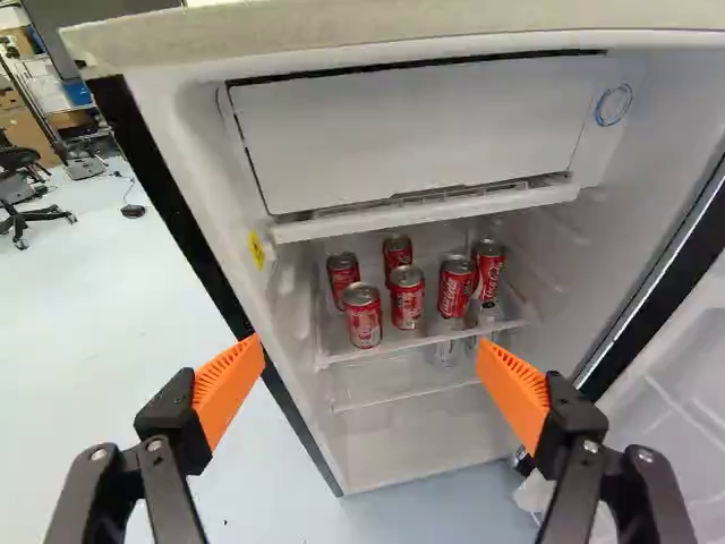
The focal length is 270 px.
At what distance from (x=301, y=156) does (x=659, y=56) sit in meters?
0.341

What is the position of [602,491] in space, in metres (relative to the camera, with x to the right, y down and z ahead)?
(0.088, 0.080, 0.101)

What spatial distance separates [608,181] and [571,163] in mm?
57

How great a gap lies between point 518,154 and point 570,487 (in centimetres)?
29.0

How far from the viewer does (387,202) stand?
0.959ft

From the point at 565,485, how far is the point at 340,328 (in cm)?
43.8

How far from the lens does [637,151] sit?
271mm

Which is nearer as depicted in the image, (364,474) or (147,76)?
(147,76)

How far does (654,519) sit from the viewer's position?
0.253 ft

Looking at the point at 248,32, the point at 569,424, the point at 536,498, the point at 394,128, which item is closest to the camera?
the point at 569,424

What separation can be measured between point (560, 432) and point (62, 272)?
2.226 metres

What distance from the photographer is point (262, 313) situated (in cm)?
24.9

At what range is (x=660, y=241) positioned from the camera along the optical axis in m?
0.270

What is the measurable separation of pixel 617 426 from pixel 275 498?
26.27 inches

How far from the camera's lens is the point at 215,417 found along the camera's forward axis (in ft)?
0.409

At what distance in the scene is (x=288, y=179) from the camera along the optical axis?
0.252 meters

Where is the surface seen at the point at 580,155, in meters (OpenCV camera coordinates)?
(0.227, -0.141, 0.292)

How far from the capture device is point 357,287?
418mm

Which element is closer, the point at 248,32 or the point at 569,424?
the point at 569,424

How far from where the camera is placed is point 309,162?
9.69 inches

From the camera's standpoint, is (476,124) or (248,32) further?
(476,124)

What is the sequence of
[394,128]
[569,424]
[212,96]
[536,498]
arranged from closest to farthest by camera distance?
[569,424] → [212,96] → [394,128] → [536,498]

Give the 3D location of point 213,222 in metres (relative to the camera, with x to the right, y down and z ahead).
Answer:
(-0.112, -0.043, 0.188)
